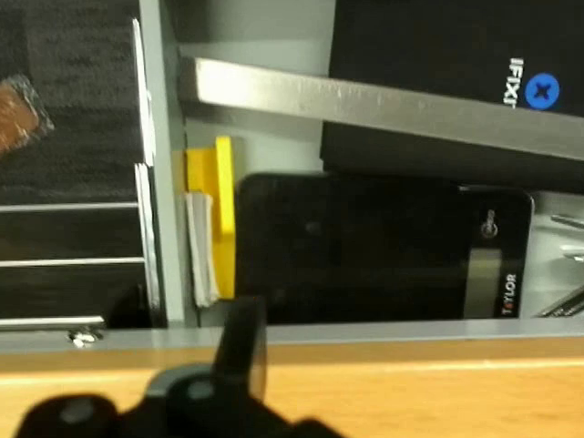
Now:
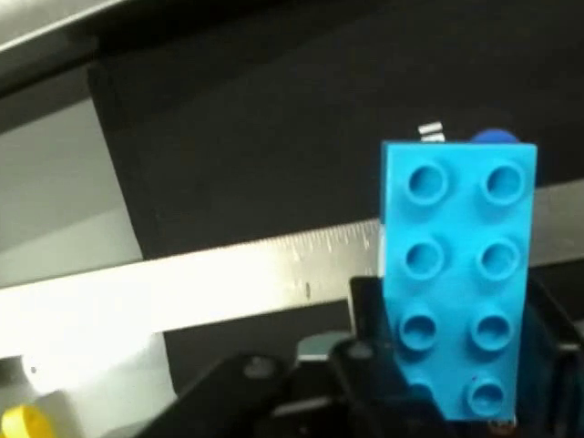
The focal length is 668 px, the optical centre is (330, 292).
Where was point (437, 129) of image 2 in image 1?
[520, 64]
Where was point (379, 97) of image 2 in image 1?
[494, 32]
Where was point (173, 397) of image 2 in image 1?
[321, 166]
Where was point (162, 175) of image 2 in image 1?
[357, 31]
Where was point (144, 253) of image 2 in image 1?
[330, 73]
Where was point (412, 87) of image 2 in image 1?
[513, 33]
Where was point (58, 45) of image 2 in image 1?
out of view
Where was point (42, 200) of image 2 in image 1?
[272, 18]
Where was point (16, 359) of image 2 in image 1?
[229, 110]
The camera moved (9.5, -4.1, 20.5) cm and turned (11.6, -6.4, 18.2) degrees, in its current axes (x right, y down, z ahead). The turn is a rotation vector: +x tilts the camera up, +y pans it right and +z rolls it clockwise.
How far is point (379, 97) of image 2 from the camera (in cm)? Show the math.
Match in image 1: (494, 32)
Lens distortion: small
Without the rotation = (494, 32) rotated by (-11.6, 6.4, -18.2) degrees = (495, 124)
Parallax in x = 495 - 379 = 116 px
Pixels from centre = 495 - 330 = 165 px
Depth = (focal length * move right - pixels from centre * move ahead) / parallax = (668 * 9.5 - 165 * 20.5) / 116 = (6346 - 3382.5) / 116 = 2963.5 / 116 = 25.5 cm
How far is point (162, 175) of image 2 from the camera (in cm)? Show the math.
Match in image 1: (357, 31)
Lens distortion: small
Without the rotation = (357, 31) rotated by (-11.6, 6.4, -18.2) degrees = (369, 167)
Parallax in x = 369 - 162 = 207 px
Pixels from centre = 369 - 330 = 39 px
Depth = (focal length * move right - pixels from centre * move ahead) / parallax = (668 * 9.5 - 39 * 20.5) / 207 = (6346 - 799.5) / 207 = 5546.5 / 207 = 26.8 cm
